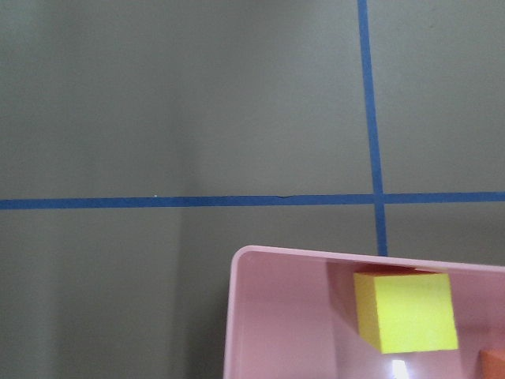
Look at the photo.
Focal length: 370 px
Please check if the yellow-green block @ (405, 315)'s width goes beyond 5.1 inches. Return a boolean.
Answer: False
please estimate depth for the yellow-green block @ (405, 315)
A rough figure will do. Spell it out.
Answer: Twelve inches
